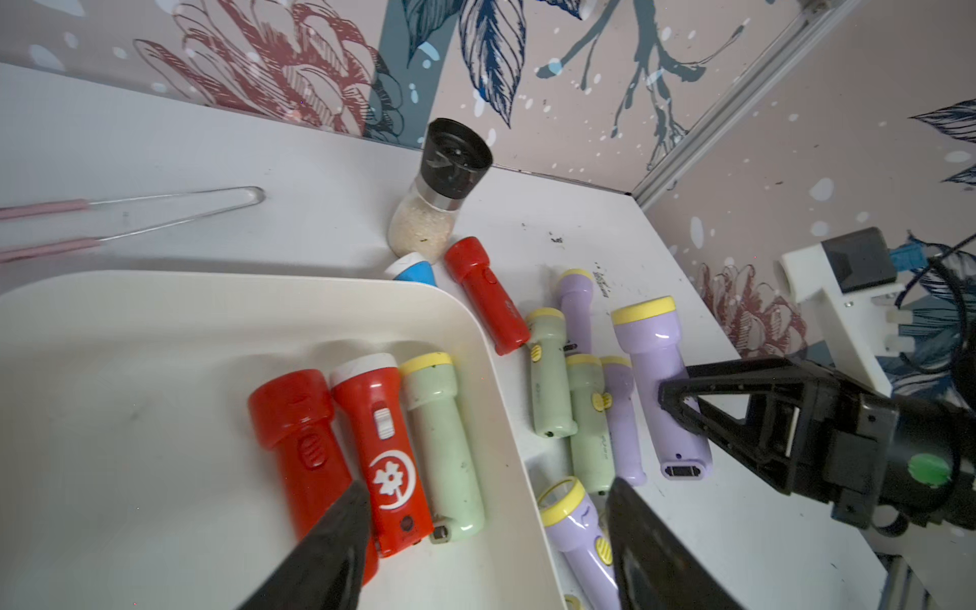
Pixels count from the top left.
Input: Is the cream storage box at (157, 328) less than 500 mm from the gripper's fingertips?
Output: Yep.
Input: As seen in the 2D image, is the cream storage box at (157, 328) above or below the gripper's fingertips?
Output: Above.
